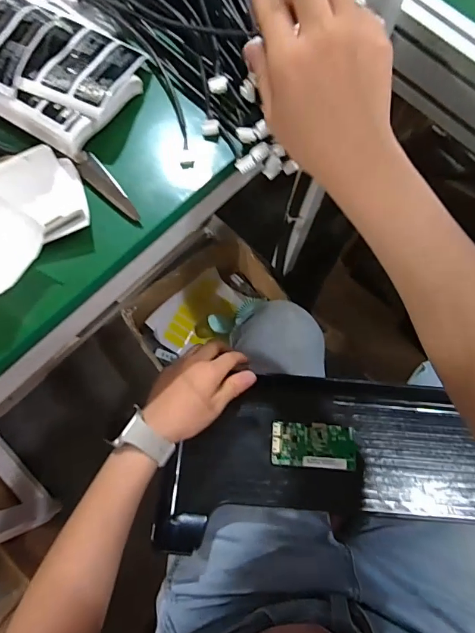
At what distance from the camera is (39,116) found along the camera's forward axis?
1.119ft

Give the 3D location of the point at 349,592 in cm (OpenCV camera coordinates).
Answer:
(11.0, 27.0, 41.5)

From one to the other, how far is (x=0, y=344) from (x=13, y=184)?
4.99 inches

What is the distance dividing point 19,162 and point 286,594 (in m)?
0.461

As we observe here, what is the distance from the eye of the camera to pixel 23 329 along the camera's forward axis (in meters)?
0.324

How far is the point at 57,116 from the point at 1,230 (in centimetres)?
10.7

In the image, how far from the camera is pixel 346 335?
3.273 feet

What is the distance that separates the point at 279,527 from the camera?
0.465 m

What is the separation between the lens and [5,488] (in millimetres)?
899

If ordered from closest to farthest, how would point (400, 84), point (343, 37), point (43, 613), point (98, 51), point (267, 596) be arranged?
point (343, 37) < point (43, 613) < point (98, 51) < point (267, 596) < point (400, 84)

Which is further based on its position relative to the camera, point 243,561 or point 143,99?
point 243,561

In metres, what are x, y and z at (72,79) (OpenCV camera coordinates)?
(-0.133, -0.191, 0.342)

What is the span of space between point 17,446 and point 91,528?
780 millimetres

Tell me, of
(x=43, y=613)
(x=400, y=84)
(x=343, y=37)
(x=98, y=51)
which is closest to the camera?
(x=343, y=37)

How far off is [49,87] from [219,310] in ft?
2.885

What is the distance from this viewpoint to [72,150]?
1.136 feet

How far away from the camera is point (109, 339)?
1086 mm

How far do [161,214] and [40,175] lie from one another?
3.95 inches

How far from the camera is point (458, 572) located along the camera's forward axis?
42.9 centimetres

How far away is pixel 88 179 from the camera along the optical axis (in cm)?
35.3

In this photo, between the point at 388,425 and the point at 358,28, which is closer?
the point at 358,28

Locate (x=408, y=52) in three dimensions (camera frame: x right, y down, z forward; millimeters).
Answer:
(181, -279, 449)

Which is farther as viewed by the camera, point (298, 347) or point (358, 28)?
point (298, 347)
